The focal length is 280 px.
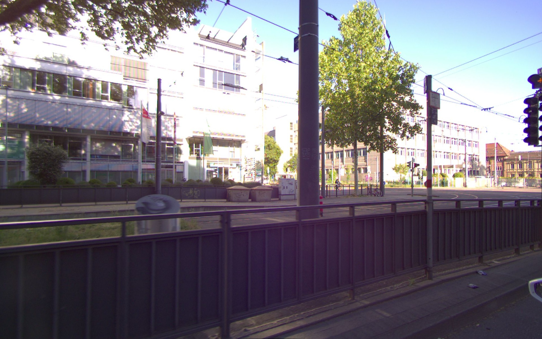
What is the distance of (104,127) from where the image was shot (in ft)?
110

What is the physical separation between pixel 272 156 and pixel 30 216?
4703cm

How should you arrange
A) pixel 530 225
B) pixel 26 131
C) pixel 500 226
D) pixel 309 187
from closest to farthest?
pixel 309 187 → pixel 500 226 → pixel 530 225 → pixel 26 131

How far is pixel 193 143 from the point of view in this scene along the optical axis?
40.7m

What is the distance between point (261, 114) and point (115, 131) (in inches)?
936

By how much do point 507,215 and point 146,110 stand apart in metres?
38.2

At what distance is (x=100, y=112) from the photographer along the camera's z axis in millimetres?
33128

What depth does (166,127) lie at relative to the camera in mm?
38765

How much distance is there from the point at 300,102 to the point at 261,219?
690 cm

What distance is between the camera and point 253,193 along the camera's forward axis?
17.7 metres

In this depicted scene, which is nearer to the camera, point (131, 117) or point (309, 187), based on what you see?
point (309, 187)

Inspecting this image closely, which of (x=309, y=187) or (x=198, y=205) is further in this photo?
(x=198, y=205)

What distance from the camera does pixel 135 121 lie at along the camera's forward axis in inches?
1382

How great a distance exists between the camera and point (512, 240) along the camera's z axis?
5076mm

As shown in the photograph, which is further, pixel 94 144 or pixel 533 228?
pixel 94 144

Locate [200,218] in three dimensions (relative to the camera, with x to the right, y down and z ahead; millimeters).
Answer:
(-2641, 1641, 10053)

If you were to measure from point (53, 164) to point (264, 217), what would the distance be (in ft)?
78.1

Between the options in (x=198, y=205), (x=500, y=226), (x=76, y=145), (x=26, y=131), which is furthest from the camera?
(x=76, y=145)

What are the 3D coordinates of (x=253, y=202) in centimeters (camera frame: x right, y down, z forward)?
(-106, 156, 1471)

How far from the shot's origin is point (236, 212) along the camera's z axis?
11890 mm

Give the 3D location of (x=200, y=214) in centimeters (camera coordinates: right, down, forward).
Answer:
(-293, 168, 1127)

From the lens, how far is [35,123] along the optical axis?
3010 centimetres

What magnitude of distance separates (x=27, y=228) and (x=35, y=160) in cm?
2117
